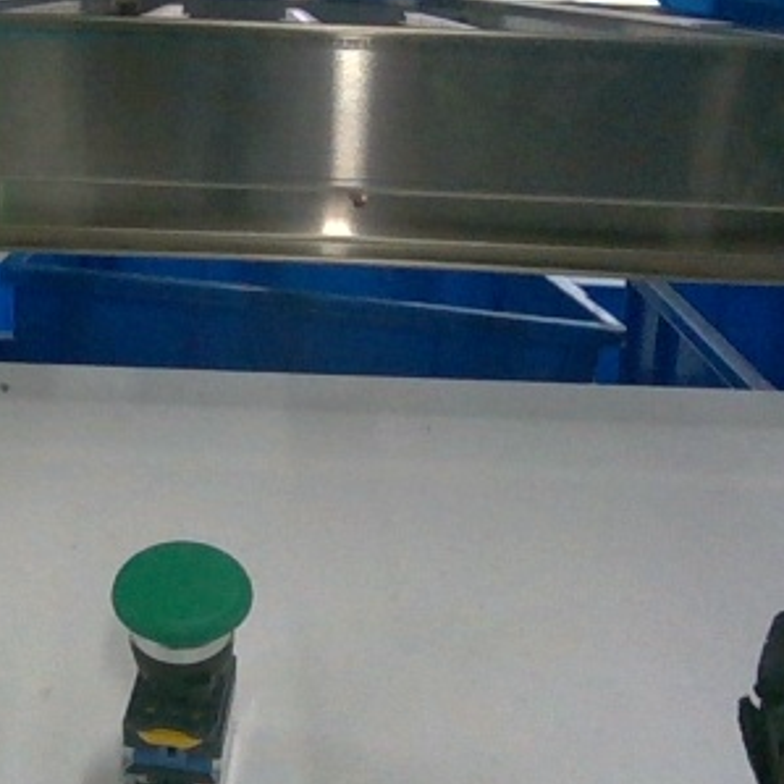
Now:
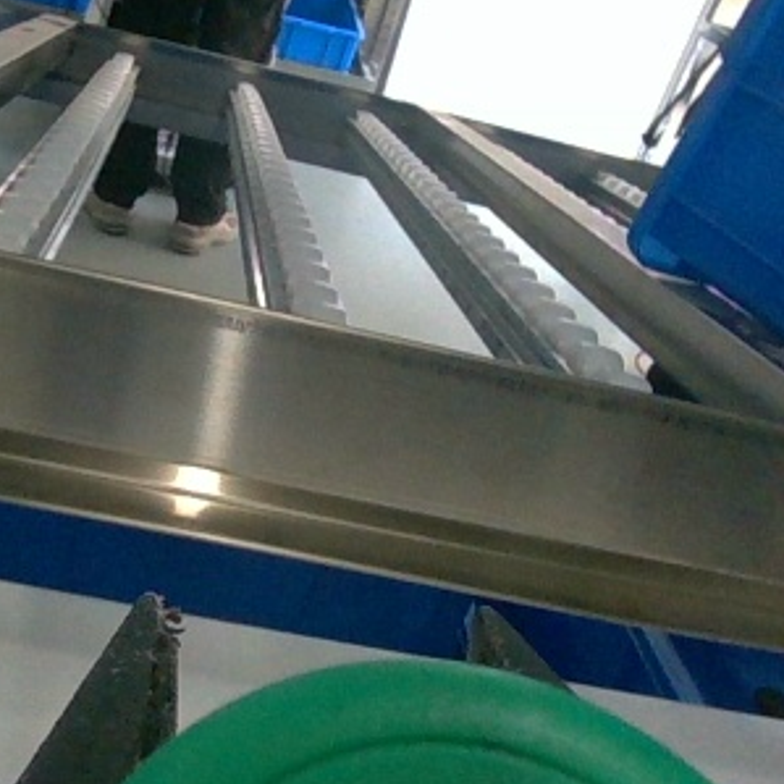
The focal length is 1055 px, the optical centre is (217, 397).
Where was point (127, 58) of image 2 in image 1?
[179, 6]
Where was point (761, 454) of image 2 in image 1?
[779, 76]
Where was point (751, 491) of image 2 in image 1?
[777, 117]
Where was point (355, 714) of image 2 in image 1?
on the gripper
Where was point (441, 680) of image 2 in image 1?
on the gripper
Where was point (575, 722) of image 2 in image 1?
on the gripper
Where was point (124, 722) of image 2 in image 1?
on the gripper
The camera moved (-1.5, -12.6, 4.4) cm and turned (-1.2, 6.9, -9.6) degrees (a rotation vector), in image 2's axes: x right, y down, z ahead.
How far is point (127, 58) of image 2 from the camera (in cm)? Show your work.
In image 1: (179, 6)
Lens distortion: small
Without the rotation = (179, 6) rotated by (1.2, -6.9, 9.6) degrees = (120, -34)
Disparity in y = -34 - 58 = -92 px
Pixels from centre = -34 - 397 = -431 px
Depth = (focal length * move down - pixels from centre * move ahead) / disparity = (1055 * (-12.6) - (-431) * 4.4) / (-92) = (-13293 - (-1896.4)) / (-92) = -11396.6 / (-92) = 123.9 cm
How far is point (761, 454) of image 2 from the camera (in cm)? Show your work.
In image 1: (779, 76)
Lens distortion: small
Without the rotation = (779, 76) rotated by (1.2, -6.9, 9.6) degrees = (672, 154)
Disparity in y = 154 - 454 = -300 px
Pixels from centre = 154 - 397 = -243 px
Depth = (focal length * move down - pixels from centre * move ahead) / disparity = (1055 * (-12.6) - (-243) * 4.4) / (-300) = (-13293 - (-1069.2)) / (-300) = -12223.8 / (-300) = 40.7 cm
